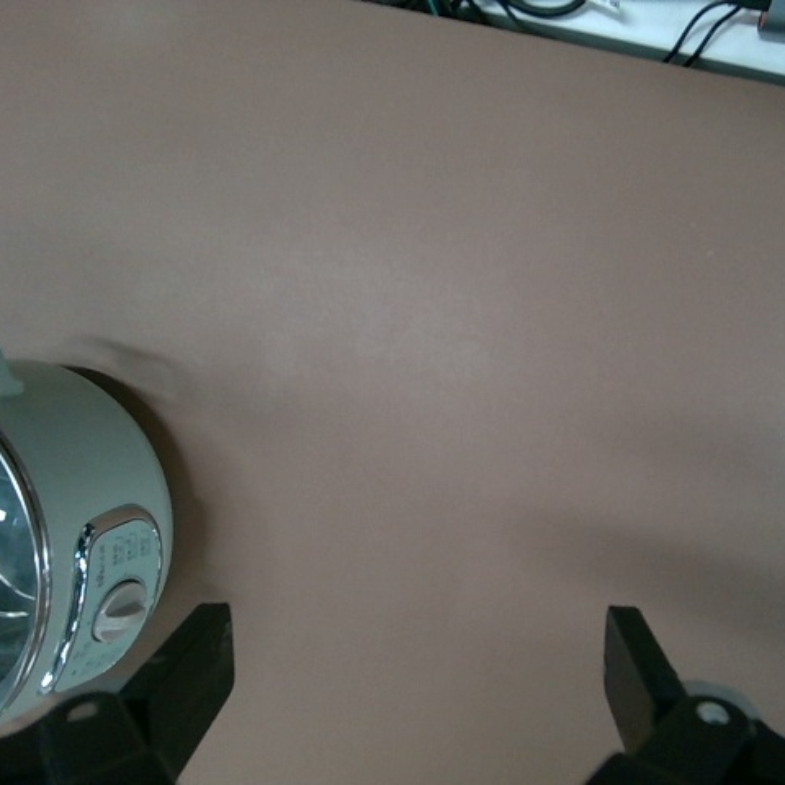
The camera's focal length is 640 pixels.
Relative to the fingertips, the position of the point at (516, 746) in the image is lower.
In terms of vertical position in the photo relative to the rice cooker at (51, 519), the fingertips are further down.
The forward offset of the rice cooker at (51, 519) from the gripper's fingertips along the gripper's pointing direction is 198 mm.
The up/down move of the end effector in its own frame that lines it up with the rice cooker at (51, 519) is 25 mm down.
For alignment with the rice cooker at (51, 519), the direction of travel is left.
